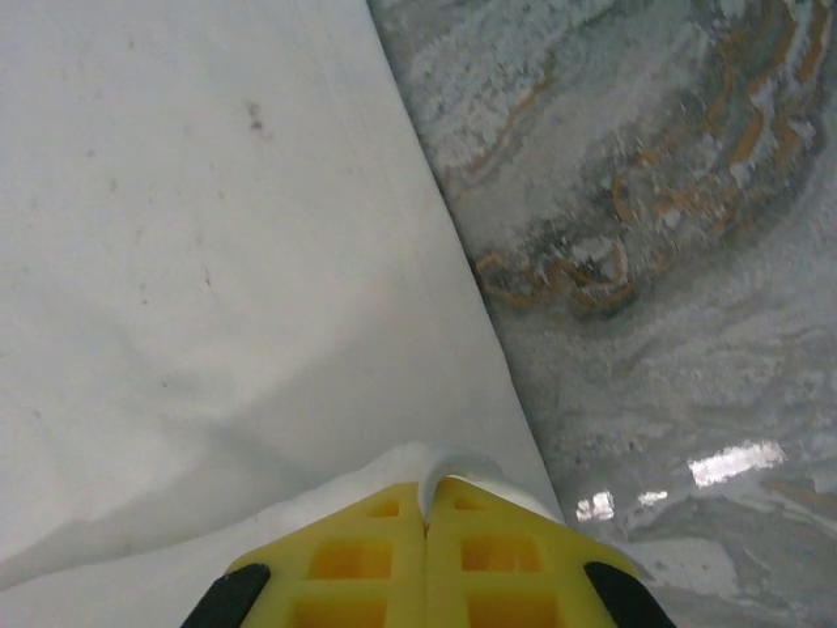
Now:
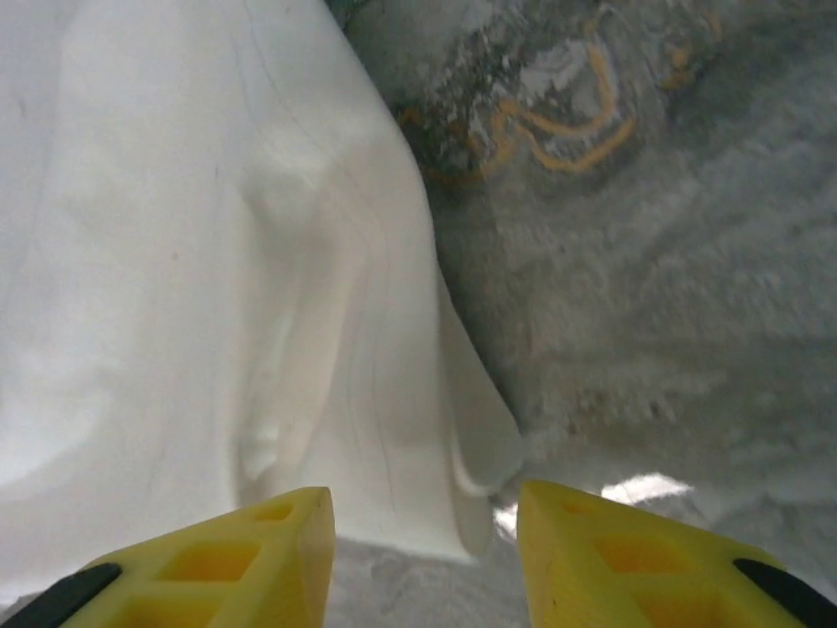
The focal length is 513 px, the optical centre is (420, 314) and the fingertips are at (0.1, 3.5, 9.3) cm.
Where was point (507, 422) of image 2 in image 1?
[536, 455]
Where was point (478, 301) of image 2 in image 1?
[525, 376]
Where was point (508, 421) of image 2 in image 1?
[536, 455]
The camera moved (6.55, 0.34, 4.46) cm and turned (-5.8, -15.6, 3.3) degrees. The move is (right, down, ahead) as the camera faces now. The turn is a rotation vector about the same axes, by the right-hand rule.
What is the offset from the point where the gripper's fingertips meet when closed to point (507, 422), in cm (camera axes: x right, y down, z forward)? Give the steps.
In image 1: (536, 455)
Lens distortion: small
Without the rotation = (536, 455) rotated by (5.8, 15.6, -3.3) degrees = (699, 401)
Disparity in x = 699 - 507 = 192 px
Pixels from centre = 699 - 420 = 279 px
Depth = (focal length * move right - pixels from centre * move ahead) / disparity = (513 * 6.55 - 279 * 4.46) / 192 = (3360.15 - 1244.34) / 192 = 2115.81 / 192 = 11.0 cm
Right of the camera = (x - centre x) * depth / focal length = (507 - 420) * 11.0 / 513 = 1.9 cm
Down from the camera = (y - centre y) * depth / focal length = (422 - 314) * 11.0 / 513 = 2.3 cm
Offset = (right, down, depth) - fingertips = (1.9, 2.3, 11.0) - (0.1, 3.5, 9.3) = (1.8, -1.2, 1.7) cm
If I closed now, would that point be between the fingertips? no
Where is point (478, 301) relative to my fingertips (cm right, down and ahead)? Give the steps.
In image 1: (525, 376)
Lens distortion: small
Without the rotation = (525, 376) rotated by (5.8, 15.6, -3.3) degrees = (684, 316)
Disparity in x = 684 - 478 = 206 px
Pixels from centre = 684 - 420 = 264 px
Depth = (focal length * move right - pixels from centre * move ahead) / disparity = (513 * 6.55 - 264 * 4.46) / 206 = (3360.15 - 1177.44) / 206 = 2182.71 / 206 = 10.6 cm
Right of the camera = (x - centre x) * depth / focal length = (478 - 420) * 10.6 / 513 = 1.2 cm
Down from the camera = (y - centre y) * depth / focal length = (301 - 314) * 10.6 / 513 = -0.3 cm
Offset = (right, down, depth) - fingertips = (1.2, -0.3, 10.6) - (0.1, 3.5, 9.3) = (1.1, -3.8, 1.3) cm
If I closed now, would that point be between the fingertips? no
